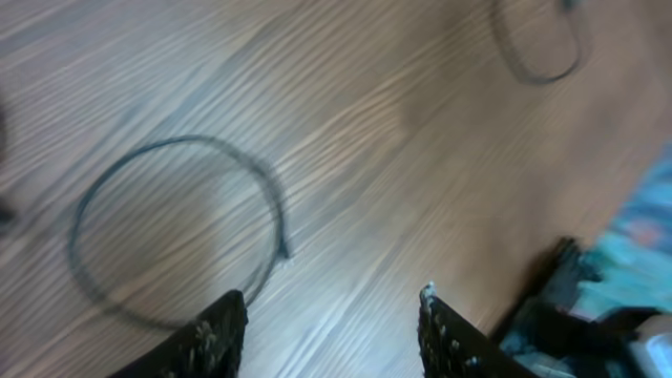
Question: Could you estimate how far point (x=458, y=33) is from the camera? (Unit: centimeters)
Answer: ~45 centimeters

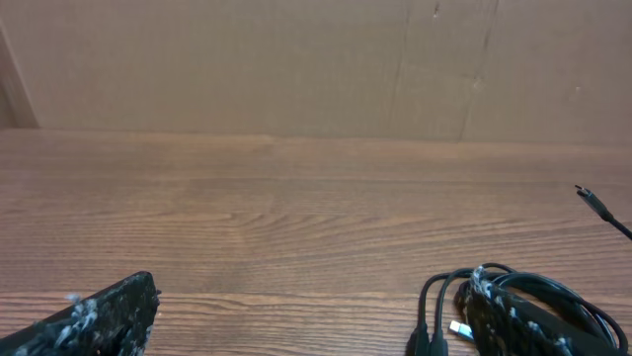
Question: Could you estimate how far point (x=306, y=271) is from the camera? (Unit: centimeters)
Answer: ~32 centimeters

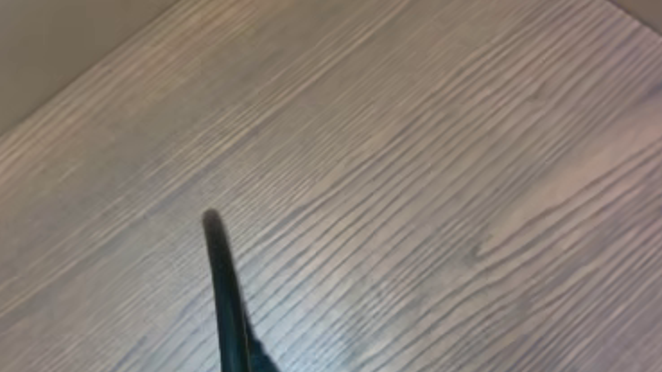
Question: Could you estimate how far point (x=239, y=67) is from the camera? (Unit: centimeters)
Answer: ~55 centimeters

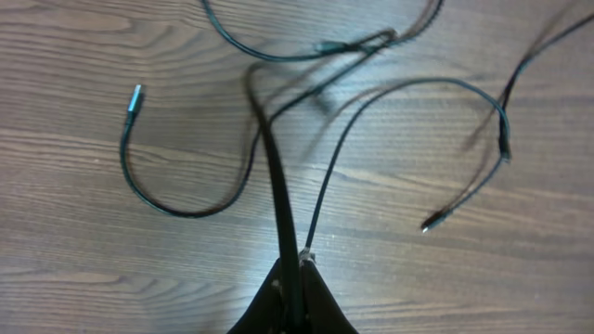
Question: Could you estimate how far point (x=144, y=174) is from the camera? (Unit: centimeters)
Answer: ~33 centimeters

